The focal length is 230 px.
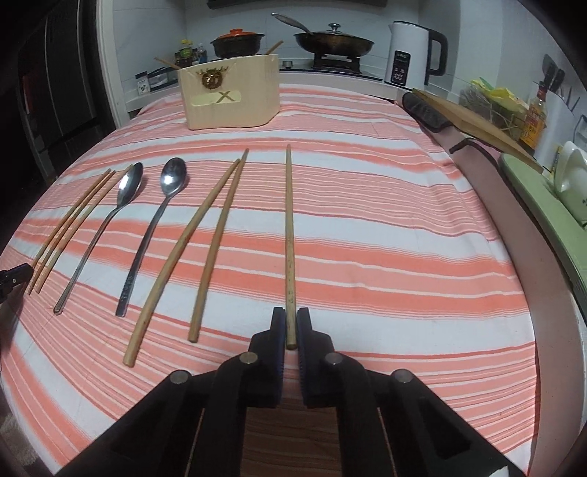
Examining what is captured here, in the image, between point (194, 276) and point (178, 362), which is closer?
point (178, 362)

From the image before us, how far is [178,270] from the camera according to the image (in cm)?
15.1

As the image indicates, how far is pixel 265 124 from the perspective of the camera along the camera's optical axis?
13.17 inches

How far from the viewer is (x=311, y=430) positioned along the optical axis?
0.286ft

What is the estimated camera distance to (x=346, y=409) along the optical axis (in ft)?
0.171

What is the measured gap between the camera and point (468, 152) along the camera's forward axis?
0.201 m

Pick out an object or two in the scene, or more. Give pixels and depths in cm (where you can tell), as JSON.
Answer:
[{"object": "green rack", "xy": [539, 198]}, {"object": "wooden utensil box", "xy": [229, 99], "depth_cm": 29.2}, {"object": "pot", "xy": [239, 40]}, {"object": "cutting board", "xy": [473, 121]}, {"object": "pan", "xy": [334, 42]}, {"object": "white kettle", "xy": [411, 55]}]

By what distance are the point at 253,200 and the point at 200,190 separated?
0.062 metres

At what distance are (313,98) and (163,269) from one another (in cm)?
52.7

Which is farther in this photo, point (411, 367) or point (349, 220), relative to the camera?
point (349, 220)

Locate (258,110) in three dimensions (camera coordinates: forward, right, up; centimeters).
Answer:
(31.0, -5.0, 23.2)

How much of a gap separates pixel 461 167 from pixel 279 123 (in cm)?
29.3

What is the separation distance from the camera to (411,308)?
0.423ft

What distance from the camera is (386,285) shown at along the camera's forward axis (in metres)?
0.141

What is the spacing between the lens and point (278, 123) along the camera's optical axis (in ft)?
1.094

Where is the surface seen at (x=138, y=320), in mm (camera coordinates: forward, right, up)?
(119, -98, -44)

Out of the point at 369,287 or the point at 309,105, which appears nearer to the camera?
the point at 369,287

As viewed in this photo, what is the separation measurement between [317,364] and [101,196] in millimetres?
333
